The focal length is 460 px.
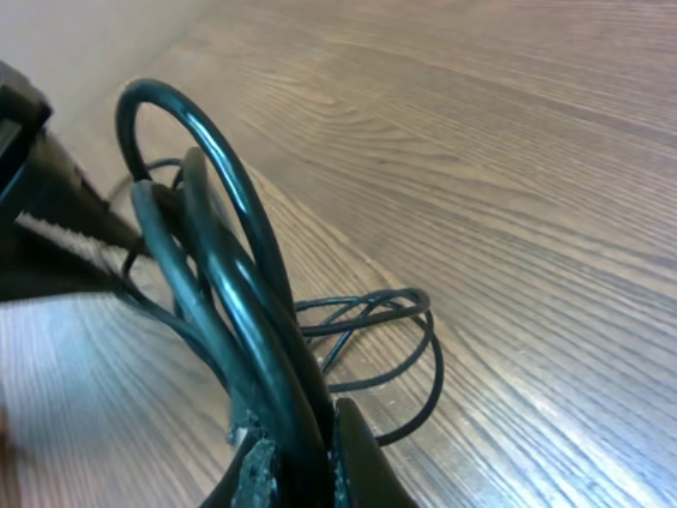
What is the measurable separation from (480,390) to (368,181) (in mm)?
215

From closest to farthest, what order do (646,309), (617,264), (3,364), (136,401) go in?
(646,309) < (617,264) < (136,401) < (3,364)

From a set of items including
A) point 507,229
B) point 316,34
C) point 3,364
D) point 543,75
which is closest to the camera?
point 507,229

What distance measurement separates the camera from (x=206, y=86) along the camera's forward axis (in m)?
0.666

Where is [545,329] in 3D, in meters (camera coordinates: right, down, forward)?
(0.130, 0.048, 0.292)

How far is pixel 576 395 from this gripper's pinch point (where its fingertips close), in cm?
22.5

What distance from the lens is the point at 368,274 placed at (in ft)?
1.203

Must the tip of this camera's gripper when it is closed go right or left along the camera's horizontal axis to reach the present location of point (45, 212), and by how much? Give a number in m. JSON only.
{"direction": "left", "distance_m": 0.112}

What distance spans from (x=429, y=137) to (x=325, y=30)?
0.298 metres

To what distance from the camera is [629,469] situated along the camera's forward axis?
0.237m

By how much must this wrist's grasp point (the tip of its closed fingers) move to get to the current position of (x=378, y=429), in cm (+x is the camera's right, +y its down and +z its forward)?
(2.8, 7.8, 20.0)

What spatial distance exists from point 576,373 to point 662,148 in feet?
0.603

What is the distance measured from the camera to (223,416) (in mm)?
342

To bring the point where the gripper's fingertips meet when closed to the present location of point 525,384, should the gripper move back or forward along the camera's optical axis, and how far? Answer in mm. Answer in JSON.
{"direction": "forward", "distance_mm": 183}

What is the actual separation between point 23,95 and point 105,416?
1.016 ft

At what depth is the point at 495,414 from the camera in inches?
10.82

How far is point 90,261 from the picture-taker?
22.7cm

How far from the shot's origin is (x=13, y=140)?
0.535 feet

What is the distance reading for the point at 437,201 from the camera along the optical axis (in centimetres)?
38.3

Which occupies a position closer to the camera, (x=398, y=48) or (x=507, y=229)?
(x=507, y=229)

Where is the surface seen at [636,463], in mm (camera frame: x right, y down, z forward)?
(153, 108, 238)

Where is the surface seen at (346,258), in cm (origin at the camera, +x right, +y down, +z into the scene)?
(0.6, 0.4, 38.4)

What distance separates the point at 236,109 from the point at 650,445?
1.788 ft

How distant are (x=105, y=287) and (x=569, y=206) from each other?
308 millimetres

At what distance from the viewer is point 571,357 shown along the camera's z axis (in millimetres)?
277

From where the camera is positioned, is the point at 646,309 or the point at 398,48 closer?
the point at 646,309
